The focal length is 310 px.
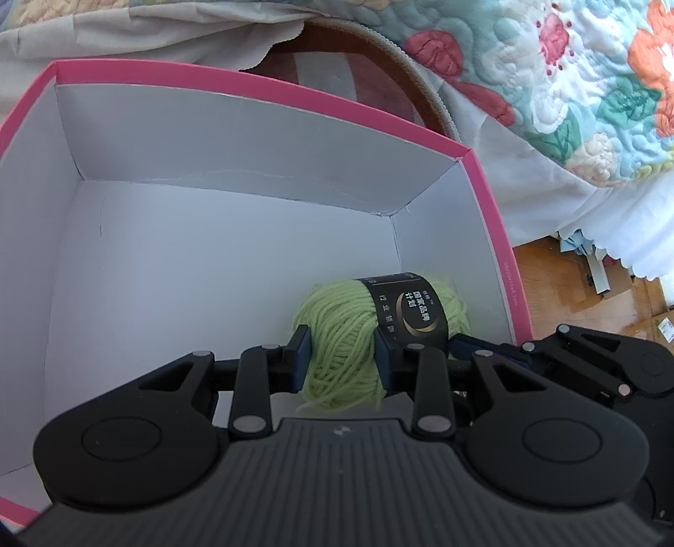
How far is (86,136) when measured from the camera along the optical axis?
0.460 feet

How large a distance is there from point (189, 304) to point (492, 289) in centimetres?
19.9

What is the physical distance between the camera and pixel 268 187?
0.763ft

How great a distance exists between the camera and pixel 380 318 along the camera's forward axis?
0.507 ft

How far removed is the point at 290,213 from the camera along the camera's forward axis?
24.9 cm

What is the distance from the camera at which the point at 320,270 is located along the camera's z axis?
0.794 feet

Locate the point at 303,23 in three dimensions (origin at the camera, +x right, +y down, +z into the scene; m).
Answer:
(-0.028, -0.182, 0.191)

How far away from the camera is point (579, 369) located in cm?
11.5

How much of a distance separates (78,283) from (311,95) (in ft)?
0.619

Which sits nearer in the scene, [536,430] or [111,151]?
[536,430]

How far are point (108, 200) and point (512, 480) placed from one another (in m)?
0.260

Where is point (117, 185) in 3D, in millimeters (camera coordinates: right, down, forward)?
(-167, -55, 189)

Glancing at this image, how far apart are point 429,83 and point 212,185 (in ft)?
0.590

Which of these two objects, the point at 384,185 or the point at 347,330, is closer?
the point at 347,330

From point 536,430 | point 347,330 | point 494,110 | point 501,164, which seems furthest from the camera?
point 501,164

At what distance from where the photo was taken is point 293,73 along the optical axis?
260 millimetres

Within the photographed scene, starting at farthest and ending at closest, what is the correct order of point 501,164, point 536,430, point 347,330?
point 501,164
point 347,330
point 536,430

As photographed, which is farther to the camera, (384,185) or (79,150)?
(384,185)

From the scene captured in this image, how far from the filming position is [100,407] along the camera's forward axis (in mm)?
53

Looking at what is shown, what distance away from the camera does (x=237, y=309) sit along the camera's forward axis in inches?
7.96

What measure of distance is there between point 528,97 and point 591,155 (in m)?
0.095

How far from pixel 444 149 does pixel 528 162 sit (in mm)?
96

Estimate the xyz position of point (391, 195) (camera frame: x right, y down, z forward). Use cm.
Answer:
(4.3, -5.4, 25.8)
